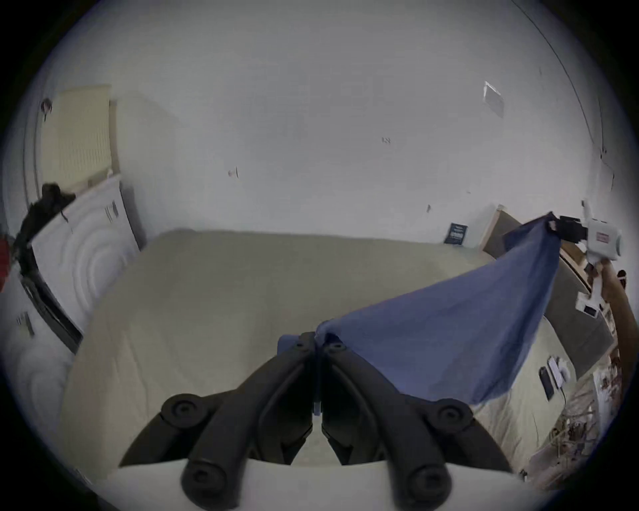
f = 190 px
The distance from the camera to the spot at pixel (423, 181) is 80.4 centimeters.
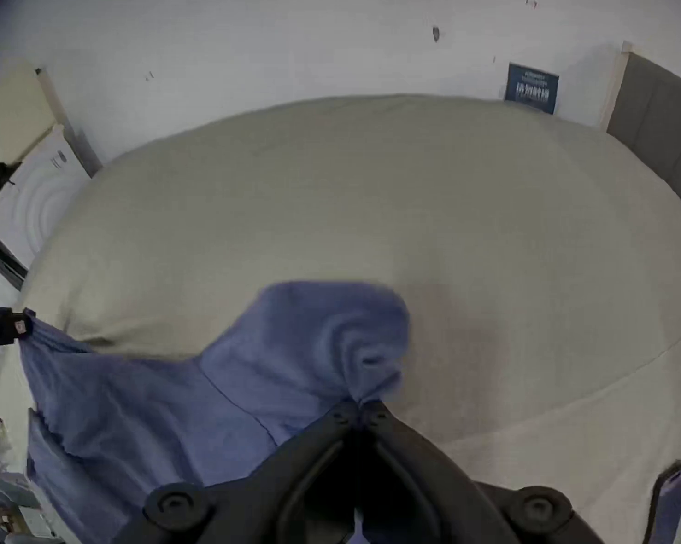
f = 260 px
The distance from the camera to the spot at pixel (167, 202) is 43.5 centimeters.
